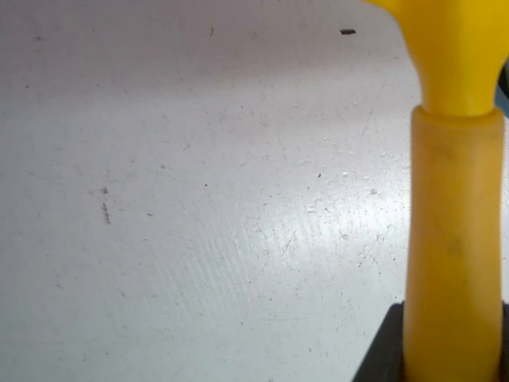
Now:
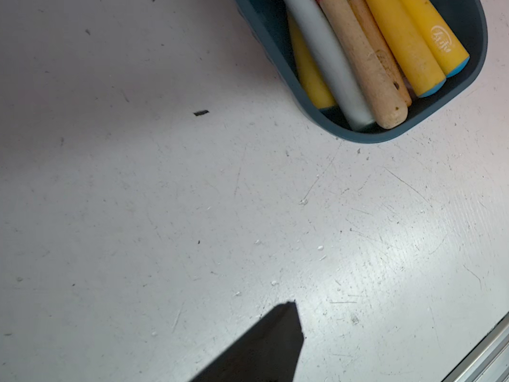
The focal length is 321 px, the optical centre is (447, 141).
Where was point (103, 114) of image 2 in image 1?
[253, 10]
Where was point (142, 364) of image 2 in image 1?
[252, 275]
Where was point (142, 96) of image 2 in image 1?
out of view
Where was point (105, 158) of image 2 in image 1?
[249, 62]
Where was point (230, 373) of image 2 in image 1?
on the gripper
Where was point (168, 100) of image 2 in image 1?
[318, 8]
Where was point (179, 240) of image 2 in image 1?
[302, 168]
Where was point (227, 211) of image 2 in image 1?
[351, 150]
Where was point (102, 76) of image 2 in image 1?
out of view
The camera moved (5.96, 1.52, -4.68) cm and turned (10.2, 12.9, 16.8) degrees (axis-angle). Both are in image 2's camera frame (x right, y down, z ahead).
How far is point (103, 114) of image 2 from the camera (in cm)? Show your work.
Same point in image 1: (253, 10)
Lens distortion: small, but non-square pixels can throw off triangulation
Depth by eye: about 18.3 cm
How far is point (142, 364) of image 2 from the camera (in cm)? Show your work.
Same point in image 1: (252, 275)
Lens distortion: small, but non-square pixels can throw off triangulation
Depth by eye: about 18.7 cm
